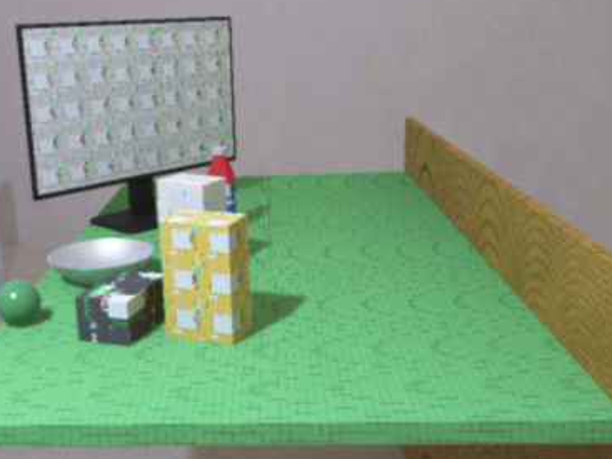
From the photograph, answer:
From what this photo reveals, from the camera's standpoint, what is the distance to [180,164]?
177.2 centimetres

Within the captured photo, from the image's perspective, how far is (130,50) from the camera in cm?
161.6

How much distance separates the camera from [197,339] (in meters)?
1.070

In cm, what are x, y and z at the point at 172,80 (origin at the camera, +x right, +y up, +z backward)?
(-30.3, 33.4, -171.4)

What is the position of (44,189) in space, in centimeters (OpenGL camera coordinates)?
(-52.9, 8.1, -151.3)

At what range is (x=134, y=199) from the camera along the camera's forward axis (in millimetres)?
1704

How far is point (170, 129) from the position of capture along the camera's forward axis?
1.733 m

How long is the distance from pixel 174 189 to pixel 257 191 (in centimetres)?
69.6

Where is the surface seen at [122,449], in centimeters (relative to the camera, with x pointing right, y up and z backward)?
(-57.9, -68.8, -240.1)

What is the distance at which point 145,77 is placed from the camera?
165.7 centimetres

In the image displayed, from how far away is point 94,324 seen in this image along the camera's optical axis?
105.5 cm

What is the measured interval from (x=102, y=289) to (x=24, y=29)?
63.1cm

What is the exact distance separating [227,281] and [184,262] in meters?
0.067

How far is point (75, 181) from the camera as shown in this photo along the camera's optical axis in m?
1.566

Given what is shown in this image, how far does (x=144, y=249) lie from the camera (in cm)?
137.7
